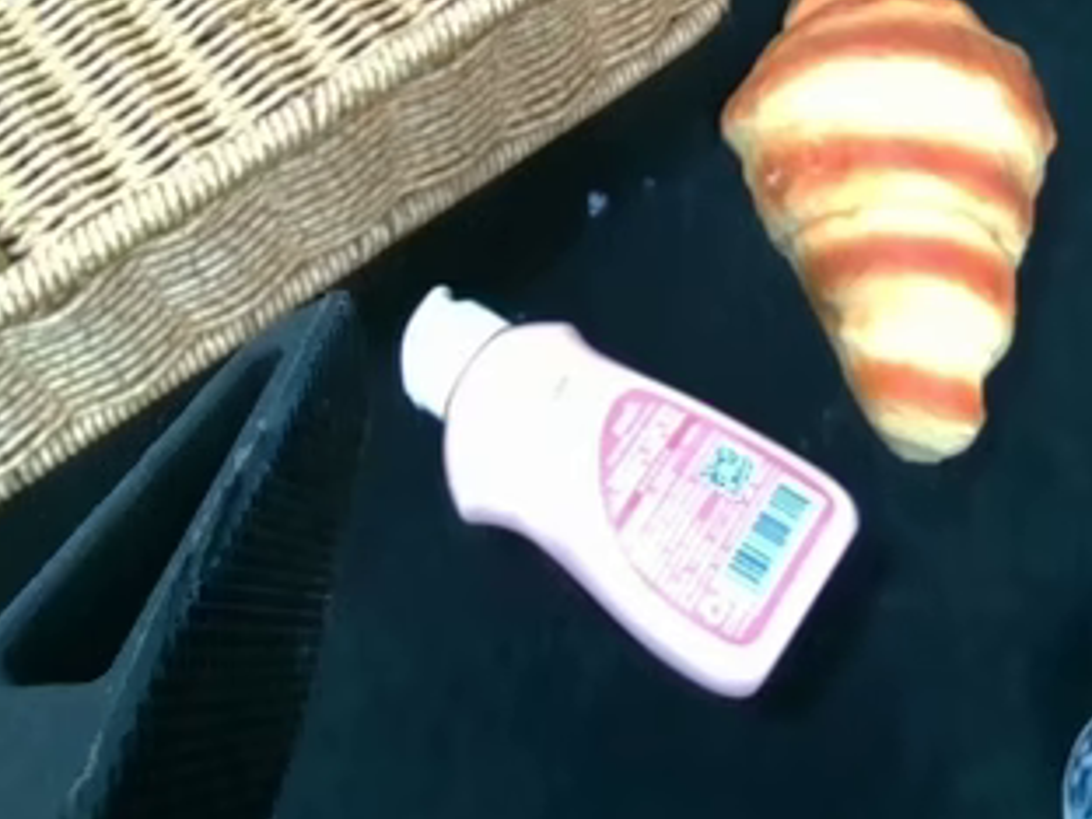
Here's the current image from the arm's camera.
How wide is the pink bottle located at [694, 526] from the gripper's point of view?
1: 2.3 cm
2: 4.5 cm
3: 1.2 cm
2
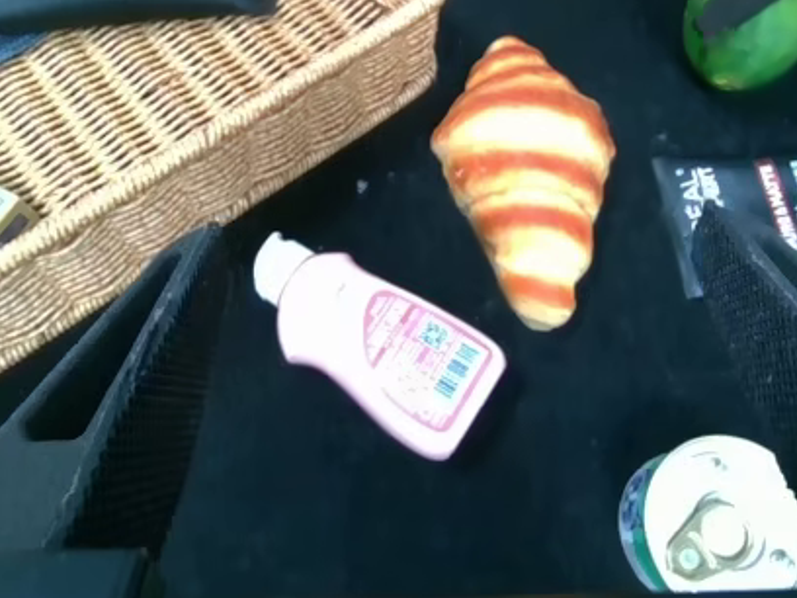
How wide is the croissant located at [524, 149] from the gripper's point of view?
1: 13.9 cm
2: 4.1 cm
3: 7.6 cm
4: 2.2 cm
3
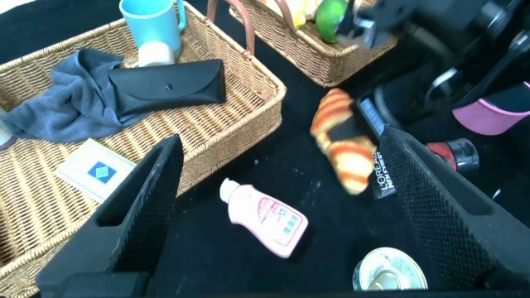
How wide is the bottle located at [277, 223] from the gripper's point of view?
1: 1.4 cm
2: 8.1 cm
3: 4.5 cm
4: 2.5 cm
3
